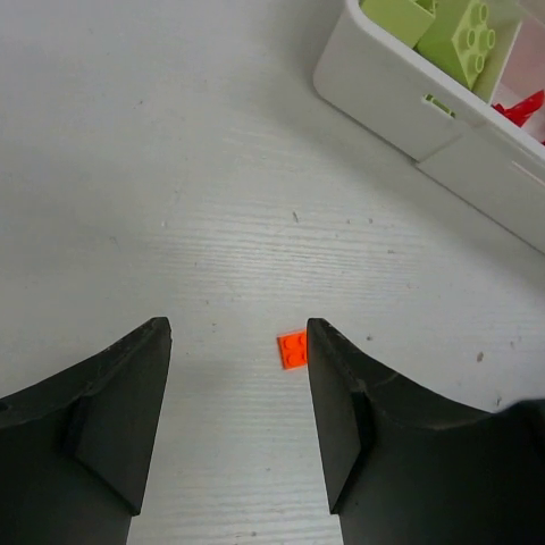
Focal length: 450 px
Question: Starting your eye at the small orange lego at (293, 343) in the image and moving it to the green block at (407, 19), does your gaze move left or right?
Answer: right

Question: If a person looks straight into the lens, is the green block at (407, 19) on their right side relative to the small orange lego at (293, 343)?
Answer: no

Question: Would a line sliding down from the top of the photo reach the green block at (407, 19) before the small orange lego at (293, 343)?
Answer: yes

